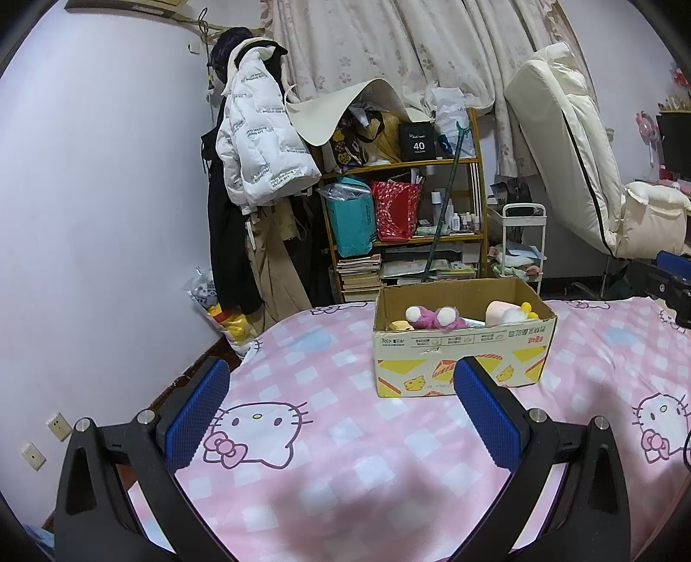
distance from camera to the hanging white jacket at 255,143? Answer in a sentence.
I'd say 76.1 cm.
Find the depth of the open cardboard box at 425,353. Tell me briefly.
Around 29.8 cm.
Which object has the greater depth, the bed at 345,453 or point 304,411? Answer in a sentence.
Point 304,411 is the more distant one.
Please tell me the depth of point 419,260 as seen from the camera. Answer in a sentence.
That's 116.3 cm.
